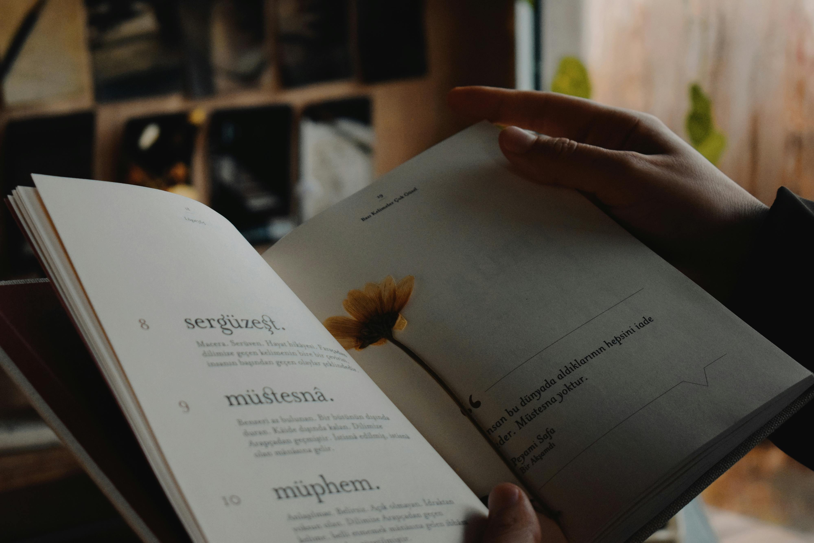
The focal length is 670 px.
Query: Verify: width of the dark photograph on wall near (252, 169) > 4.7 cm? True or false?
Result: True.
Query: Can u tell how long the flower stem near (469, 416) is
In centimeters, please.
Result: 8.9 cm.
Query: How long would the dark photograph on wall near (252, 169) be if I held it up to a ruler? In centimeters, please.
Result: 16.2 cm.
